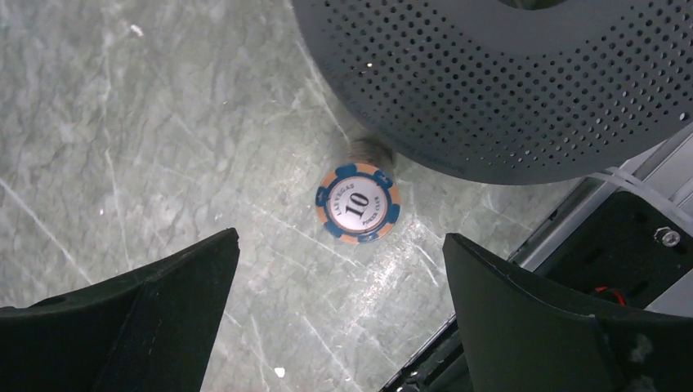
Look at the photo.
[request] What is the Euclidean distance between the point at (238,167) and the point at (105,200) in cm?
[reply] 10.4cm
[request] Distance from camera to the point at (153,215) minus distance to the point at (498,264): what is it in cm?
[reply] 14.9cm
[request] What is the distance between the point at (153,215) and the point at (498,264), measured point to point in cm?
[reply] 23.8cm
[request] Say whether the point at (472,23) is located less than 30cm from the camera that shot this. Return a boolean.
[reply] true
